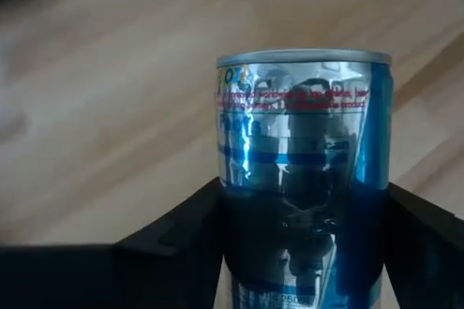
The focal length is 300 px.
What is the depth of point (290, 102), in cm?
6.9
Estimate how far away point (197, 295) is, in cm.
6.2
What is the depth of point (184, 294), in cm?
5.5
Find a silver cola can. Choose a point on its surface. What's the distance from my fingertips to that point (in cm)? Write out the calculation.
Where the fingertips would meet: at (306, 196), depth ≈ 11.0 cm
Silver cola can: at (305, 98), depth ≈ 6.9 cm
Forward = object depth - fingertip depth = 6.9 - 11.0 = -4.1 cm
Right of the fingertips ≈ -0.4 cm
Down from the fingertips ≈ -2.9 cm
Straight-line distance = √(forward² + right² + down²) = √((-4.1)² + (-0.4)² + (-2.9)²) = 5.0 cm
